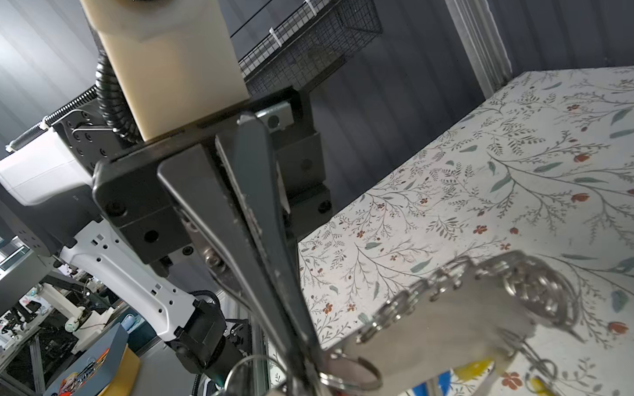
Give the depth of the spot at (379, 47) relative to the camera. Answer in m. About 0.709 m
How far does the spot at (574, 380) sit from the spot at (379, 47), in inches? About 25.0 in
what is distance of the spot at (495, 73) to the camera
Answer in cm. About 77.2 cm
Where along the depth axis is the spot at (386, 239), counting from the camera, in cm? About 55.1 cm
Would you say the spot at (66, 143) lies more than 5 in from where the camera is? Yes
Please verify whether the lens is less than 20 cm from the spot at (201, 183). Yes
